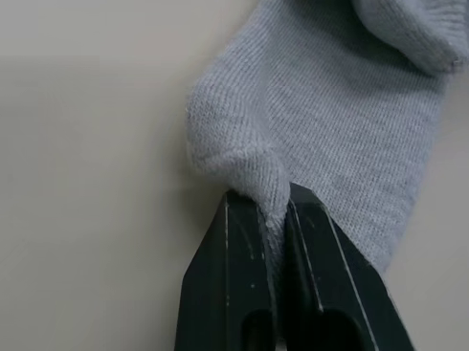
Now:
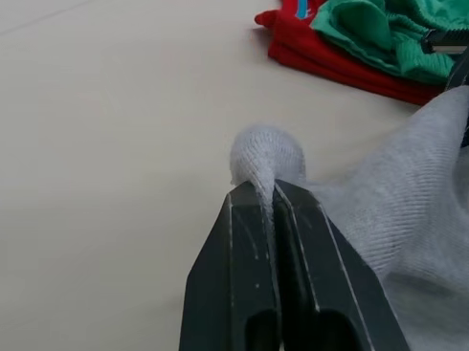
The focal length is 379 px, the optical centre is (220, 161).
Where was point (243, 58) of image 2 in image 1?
out of view
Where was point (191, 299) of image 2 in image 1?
on the gripper
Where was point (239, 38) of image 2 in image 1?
out of view
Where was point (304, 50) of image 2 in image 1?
out of view
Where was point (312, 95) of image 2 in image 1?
out of view
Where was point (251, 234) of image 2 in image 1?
on the gripper
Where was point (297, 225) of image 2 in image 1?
on the gripper
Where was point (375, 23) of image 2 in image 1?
out of view
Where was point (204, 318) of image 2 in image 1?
on the gripper
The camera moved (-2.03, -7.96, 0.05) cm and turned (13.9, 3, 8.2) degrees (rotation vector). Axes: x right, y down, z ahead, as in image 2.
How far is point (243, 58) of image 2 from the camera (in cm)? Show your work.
Match in image 1: out of view, so can't triangulate
Estimated depth ≈ 28.2 cm
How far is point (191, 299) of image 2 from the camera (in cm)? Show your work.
Match in image 1: it moves with the camera, so can't triangulate
Estimated depth ≈ 6.1 cm
